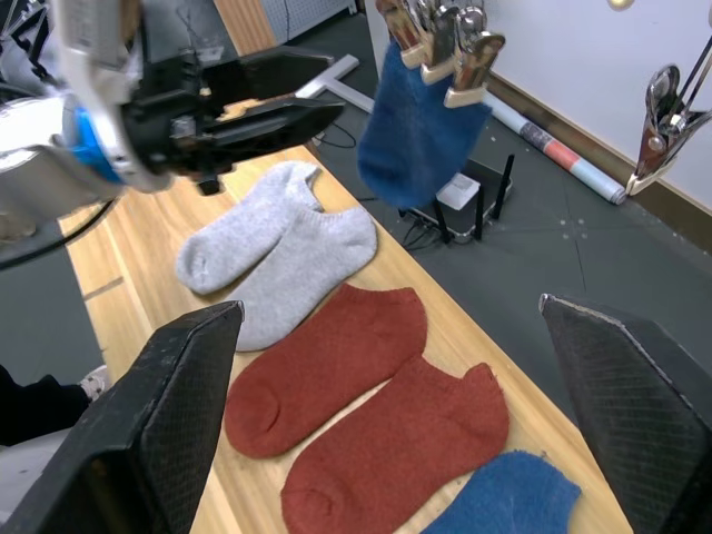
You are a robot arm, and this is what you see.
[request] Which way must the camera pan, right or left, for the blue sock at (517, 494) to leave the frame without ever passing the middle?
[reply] left
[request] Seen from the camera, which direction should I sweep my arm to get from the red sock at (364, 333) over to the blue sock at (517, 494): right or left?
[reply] right
